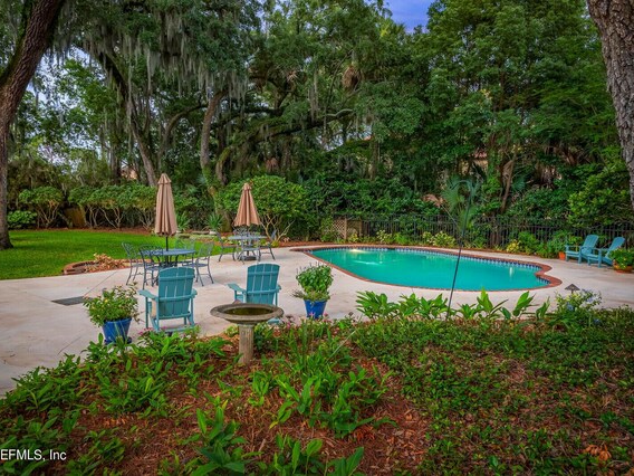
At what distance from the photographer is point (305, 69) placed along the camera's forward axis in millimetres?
17227

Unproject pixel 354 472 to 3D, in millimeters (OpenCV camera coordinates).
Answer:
(205, 1286, 2237)

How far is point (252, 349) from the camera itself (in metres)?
3.61

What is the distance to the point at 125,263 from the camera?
1011 centimetres

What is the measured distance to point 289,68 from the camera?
17407 mm

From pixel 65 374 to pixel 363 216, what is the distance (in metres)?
15.2

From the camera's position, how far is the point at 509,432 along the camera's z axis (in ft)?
8.64

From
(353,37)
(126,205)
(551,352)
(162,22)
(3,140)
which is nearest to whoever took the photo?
(551,352)

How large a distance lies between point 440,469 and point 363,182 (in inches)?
649

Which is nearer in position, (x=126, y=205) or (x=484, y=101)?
(x=484, y=101)

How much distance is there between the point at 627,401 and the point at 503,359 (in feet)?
2.81

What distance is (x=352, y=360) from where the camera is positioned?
11.7 feet

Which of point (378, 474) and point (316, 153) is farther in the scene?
point (316, 153)

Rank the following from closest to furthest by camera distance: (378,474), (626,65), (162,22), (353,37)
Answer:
(378,474) → (626,65) → (162,22) → (353,37)

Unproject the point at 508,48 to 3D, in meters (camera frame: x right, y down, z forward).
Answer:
(7.17, -7.10, 15.45)

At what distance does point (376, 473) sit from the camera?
7.65ft

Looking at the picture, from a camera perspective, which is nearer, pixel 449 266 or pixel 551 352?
pixel 551 352

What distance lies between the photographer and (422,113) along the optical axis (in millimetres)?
16716

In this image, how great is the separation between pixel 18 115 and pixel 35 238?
329 inches

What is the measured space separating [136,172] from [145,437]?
24.1 metres

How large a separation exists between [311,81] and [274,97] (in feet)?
15.1

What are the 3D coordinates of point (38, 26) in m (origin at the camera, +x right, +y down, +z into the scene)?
(-7.53, -5.72, 10.71)

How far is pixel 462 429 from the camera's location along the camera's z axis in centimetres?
267
